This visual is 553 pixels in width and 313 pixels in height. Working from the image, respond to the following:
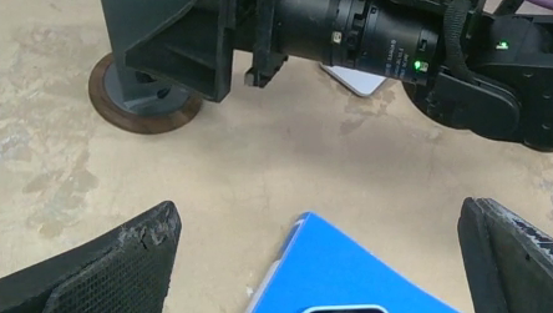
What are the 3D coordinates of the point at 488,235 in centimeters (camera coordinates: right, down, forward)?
(5.2, 1.9, 12.7)

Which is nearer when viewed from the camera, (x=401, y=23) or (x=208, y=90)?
(x=401, y=23)

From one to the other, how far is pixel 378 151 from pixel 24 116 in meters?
0.303

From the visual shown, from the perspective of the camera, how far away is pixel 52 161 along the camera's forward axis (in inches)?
16.93

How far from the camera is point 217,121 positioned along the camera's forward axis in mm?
489

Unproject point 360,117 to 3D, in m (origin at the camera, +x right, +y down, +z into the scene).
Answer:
(0.086, -0.039, 0.536)

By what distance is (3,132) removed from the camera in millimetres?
433

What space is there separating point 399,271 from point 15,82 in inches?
13.73

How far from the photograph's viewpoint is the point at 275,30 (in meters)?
0.330

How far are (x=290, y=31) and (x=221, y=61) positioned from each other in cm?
4.9

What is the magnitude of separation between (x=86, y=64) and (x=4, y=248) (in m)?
0.172

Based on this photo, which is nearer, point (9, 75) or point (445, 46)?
point (445, 46)

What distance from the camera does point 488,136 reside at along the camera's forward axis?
0.308 m

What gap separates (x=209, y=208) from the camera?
0.441 meters

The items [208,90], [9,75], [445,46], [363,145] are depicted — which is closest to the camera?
[445,46]

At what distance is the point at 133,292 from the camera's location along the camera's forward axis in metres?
0.124

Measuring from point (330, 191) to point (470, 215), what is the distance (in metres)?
0.341

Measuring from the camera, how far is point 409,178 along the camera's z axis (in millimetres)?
510

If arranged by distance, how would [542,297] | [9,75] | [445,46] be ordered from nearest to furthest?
[542,297]
[445,46]
[9,75]

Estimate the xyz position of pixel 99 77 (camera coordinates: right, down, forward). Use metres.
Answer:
(-0.147, -0.067, 0.474)

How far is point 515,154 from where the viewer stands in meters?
0.569

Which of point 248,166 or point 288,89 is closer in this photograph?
point 248,166

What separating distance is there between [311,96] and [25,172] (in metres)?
0.255
